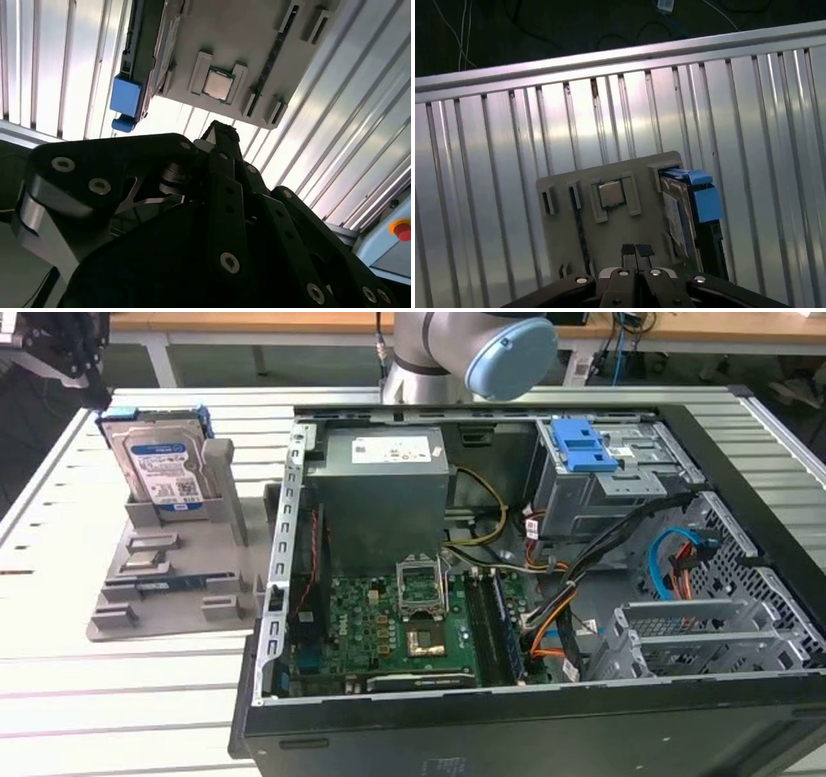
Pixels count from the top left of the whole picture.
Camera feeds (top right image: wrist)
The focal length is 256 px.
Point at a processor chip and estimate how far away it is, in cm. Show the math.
Pixel: (610, 194)
Edges: (609, 182), (614, 206)
Size in the image = √((614 − 609)² + (206 − 182)²) = 25 px
Actual size ≈ 3.4 cm
Depth = focal length × actual size / size in the image = 256 × 3.4 / 25 = 34.8 cm
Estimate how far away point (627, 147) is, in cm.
36.7
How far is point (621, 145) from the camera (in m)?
0.367
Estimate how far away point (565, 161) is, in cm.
36.6
